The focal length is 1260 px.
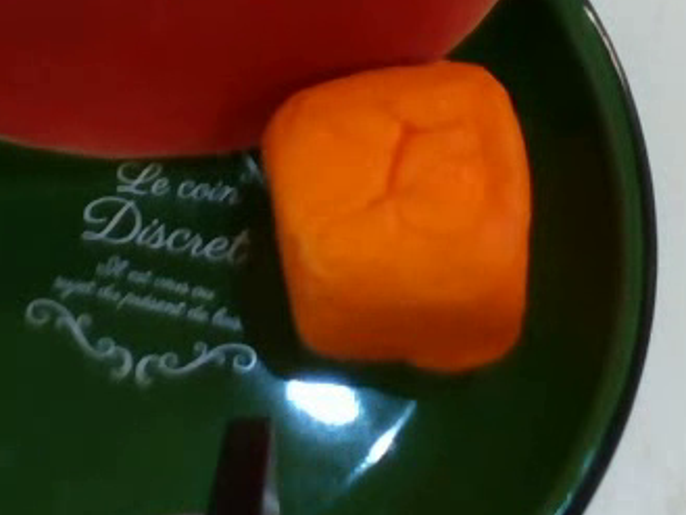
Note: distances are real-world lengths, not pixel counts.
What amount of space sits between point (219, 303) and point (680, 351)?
110 mm

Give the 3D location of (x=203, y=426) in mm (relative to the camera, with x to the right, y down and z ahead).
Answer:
(-32, 38, 285)

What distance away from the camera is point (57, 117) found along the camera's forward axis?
27.3cm

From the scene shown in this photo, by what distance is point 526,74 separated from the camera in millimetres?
300

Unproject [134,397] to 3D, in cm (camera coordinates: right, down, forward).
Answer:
(-4.7, 3.2, 28.5)

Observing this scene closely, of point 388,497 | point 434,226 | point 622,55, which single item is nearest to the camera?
point 434,226

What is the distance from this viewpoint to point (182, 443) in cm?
28.3

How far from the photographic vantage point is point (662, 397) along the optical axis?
300mm

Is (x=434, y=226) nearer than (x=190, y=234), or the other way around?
(x=434, y=226)

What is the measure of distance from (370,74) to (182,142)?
51mm

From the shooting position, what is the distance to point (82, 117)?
0.902ft

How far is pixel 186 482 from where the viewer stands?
0.922ft

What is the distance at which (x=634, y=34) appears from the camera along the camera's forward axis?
32.5cm

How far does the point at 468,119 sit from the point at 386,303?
4.0cm

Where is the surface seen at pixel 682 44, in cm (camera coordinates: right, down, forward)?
(8.7, -5.5, 32.6)

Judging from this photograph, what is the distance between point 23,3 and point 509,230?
4.13 inches

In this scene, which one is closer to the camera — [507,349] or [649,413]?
[507,349]

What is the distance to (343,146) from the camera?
0.826 feet

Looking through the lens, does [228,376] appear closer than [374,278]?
No

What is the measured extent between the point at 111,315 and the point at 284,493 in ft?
0.19

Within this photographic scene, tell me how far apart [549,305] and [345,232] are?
0.218 ft

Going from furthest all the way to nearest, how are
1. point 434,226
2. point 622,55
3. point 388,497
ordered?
point 622,55 > point 388,497 > point 434,226

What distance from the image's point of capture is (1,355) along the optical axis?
284 millimetres
